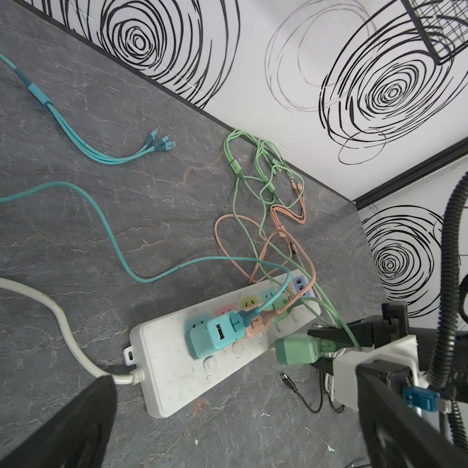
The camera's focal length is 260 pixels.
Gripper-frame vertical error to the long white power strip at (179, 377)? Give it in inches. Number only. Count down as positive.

5

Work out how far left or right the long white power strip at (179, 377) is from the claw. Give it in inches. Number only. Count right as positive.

-2

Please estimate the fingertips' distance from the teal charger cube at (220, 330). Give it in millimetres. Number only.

151

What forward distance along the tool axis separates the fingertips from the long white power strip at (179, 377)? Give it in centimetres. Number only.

10

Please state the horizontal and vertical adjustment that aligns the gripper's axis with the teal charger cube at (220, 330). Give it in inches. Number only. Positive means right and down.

-1, 4

